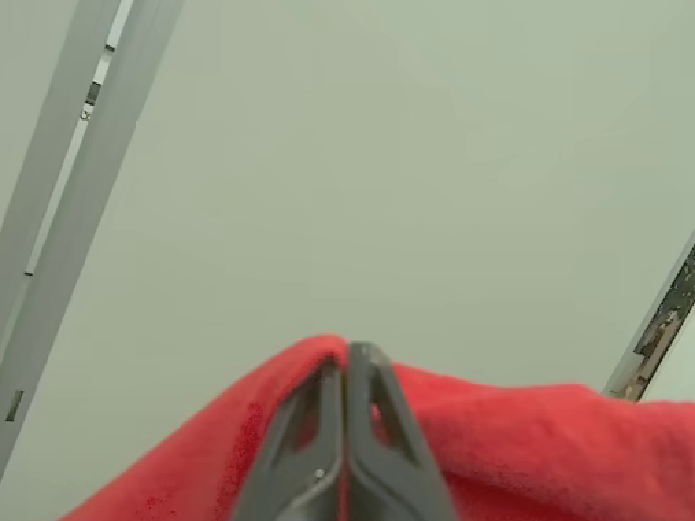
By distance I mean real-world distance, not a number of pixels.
**Length of the straight line joining pixel column 50, row 252 and pixel column 107, row 387? No need to be exact.**
~0.16 m

**Is it the case that pixel column 50, row 252 lies farther from the camera than pixel column 609, row 203?**
Nope

**Find the distance between pixel column 45, row 406 and the camera. No need to be exact.**
~0.64 m

